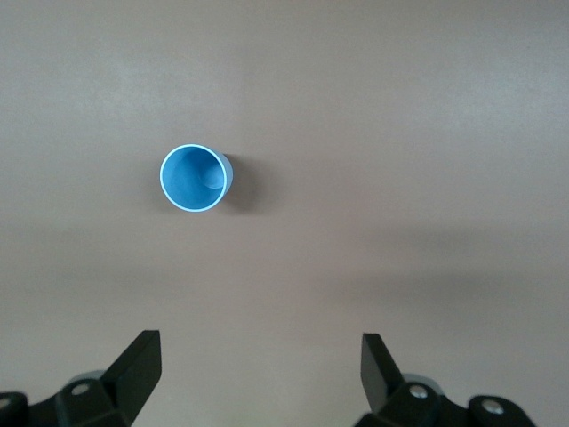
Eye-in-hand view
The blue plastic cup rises 102 mm from the tabletop.
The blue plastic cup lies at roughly 492 mm from the camera.
